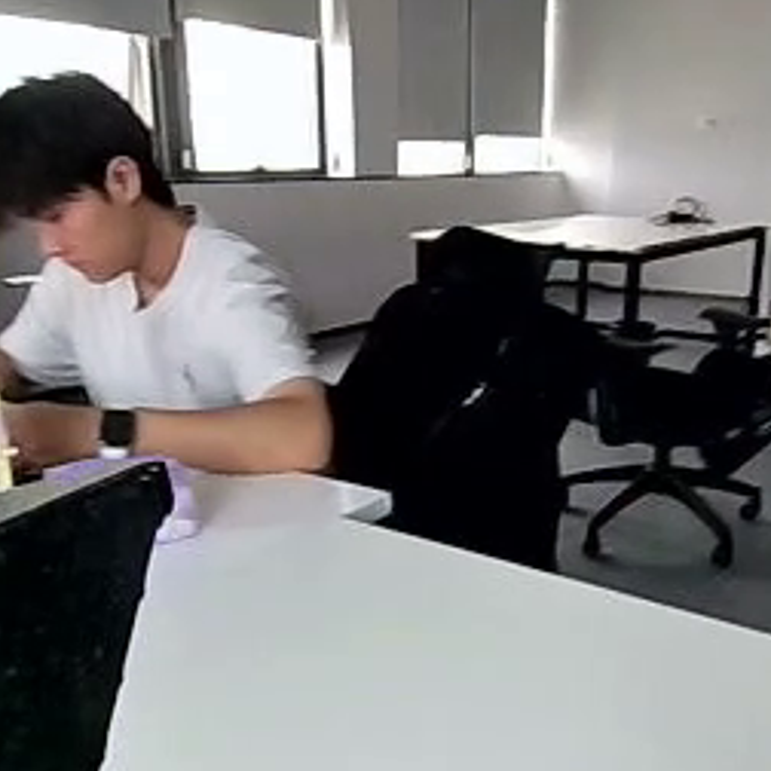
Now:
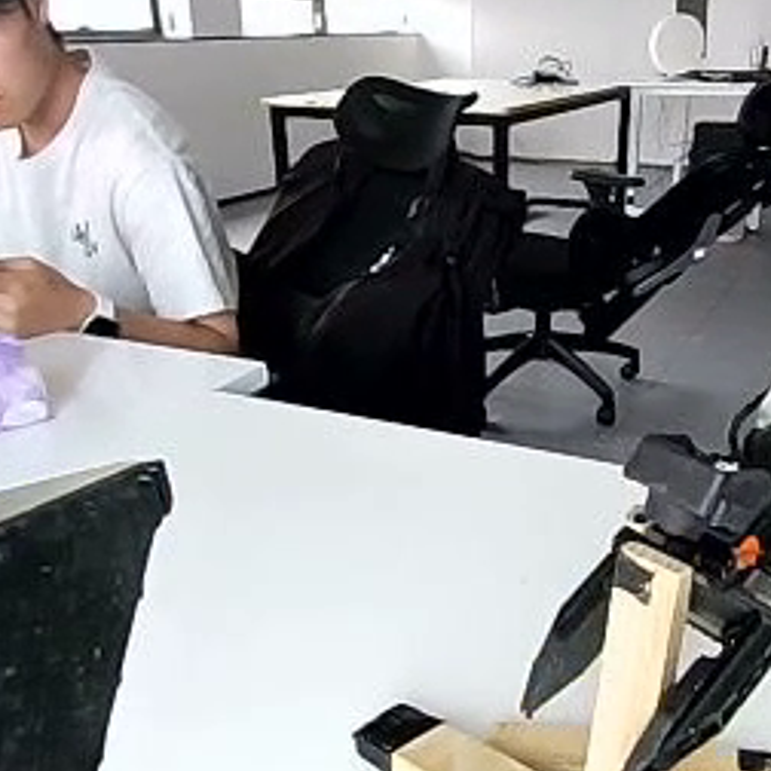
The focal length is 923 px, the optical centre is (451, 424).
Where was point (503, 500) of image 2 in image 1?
[597, 649]
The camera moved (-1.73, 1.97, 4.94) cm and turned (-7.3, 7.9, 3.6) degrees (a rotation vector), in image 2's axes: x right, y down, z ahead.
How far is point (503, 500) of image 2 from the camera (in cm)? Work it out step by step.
In image 1: (597, 649)
Lens distortion: small
With the camera's turn undone = (597, 649) rotated by (7.3, -7.9, -3.6) degrees = (476, 520)
Shift in x = 476 - 503 = -27 px
Pixels from centre = 476 - 451 = 25 px
Depth = (focal length * move right - pixels from centre * move ahead) / shift = (923 * (-1.73) - 25 * 4.94) / (-27) = (-1596.79 - 123.5) / (-27) = -1720.29 / (-27) = 63.7 cm
